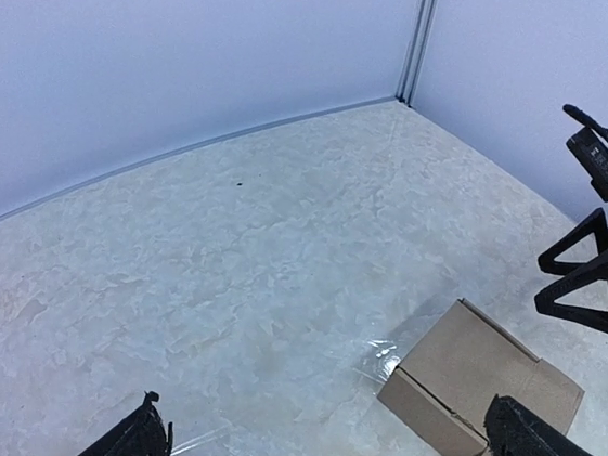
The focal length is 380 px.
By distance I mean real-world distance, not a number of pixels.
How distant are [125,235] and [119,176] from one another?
0.134 meters

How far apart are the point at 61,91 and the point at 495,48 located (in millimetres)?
764

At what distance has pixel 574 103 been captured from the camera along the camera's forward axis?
21.39 inches

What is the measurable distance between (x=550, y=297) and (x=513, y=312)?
0.569 ft

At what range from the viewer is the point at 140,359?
334 millimetres

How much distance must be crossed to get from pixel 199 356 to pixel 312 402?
0.115m

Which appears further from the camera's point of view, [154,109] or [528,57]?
[528,57]

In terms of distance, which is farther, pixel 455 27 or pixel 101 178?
pixel 455 27

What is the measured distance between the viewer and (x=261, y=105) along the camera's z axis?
667 mm

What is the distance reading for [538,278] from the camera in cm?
45.5

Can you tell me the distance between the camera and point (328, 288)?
0.420 meters

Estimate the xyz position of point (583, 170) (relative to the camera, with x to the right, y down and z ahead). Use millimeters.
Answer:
(515, -110, 572)

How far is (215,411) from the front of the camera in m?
0.306

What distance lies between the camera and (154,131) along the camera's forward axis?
22.54 inches

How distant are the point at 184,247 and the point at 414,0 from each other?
0.686 meters

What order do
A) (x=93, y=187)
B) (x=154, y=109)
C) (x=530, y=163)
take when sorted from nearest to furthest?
(x=93, y=187), (x=154, y=109), (x=530, y=163)

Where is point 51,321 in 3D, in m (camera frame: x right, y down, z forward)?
(-0.276, 0.099, 0.347)

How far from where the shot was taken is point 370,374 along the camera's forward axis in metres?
0.346

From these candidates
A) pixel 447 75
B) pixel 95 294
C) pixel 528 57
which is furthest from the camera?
pixel 447 75

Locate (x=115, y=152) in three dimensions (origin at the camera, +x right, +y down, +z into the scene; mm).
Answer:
(-298, -120, 548)

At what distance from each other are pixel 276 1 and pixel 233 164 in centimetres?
27.6

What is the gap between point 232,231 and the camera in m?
0.471

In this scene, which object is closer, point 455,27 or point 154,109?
point 154,109
